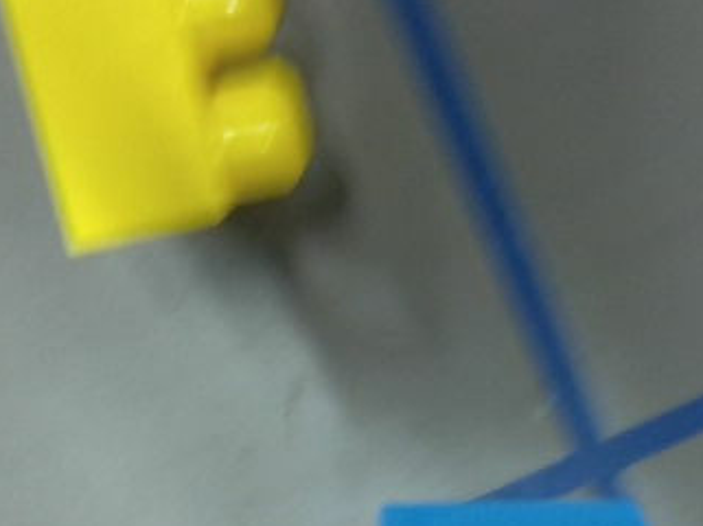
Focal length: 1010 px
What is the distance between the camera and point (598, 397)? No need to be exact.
12 in
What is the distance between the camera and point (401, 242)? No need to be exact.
12 in
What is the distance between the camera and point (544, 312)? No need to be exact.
12 in
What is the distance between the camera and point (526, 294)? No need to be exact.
12 in
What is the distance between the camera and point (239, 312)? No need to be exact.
12 in
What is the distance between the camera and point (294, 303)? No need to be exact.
12 in
